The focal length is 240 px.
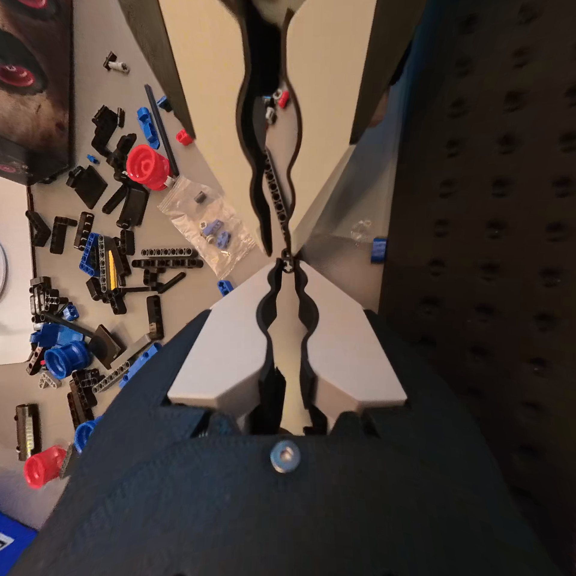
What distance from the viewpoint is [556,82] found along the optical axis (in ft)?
0.382

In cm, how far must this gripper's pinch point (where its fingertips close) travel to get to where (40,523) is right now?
39.5

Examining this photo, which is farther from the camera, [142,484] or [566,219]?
[566,219]

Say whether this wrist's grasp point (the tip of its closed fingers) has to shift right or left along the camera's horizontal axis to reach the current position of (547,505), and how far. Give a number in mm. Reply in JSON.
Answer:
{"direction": "right", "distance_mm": 122}

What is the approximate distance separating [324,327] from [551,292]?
0.383ft

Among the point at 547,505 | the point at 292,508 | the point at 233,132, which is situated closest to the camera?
the point at 292,508

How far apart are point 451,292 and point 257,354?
0.111 meters

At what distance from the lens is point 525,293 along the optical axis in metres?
0.118

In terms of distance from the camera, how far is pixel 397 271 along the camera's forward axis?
142mm

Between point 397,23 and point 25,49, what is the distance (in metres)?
0.339

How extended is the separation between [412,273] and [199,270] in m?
0.161

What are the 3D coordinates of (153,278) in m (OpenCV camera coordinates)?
(-0.118, -0.008, 0.212)

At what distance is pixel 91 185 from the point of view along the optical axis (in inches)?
9.57

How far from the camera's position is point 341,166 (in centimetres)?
9.7

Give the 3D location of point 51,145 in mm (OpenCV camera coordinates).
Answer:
(-230, -139, 235)

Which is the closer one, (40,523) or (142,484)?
(142,484)

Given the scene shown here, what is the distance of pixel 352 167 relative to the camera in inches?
6.52

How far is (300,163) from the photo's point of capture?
0.097 metres

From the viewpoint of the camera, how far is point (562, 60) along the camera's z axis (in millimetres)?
116

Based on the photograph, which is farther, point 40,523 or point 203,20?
point 40,523

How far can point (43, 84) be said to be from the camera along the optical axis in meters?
0.230

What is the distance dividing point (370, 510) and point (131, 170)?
0.259 metres

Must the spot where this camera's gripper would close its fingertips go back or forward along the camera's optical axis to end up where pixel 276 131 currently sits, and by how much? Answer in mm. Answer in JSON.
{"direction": "forward", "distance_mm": 33}

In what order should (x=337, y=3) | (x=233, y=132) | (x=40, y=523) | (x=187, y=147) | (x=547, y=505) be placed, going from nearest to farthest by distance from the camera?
(x=337, y=3)
(x=233, y=132)
(x=547, y=505)
(x=187, y=147)
(x=40, y=523)

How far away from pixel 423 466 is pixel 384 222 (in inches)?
5.55

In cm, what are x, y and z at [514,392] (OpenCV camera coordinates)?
(11.1, 5.1, 11.9)

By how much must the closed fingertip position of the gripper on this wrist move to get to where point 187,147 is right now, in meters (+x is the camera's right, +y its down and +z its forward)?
(-0.088, -0.107, 0.059)
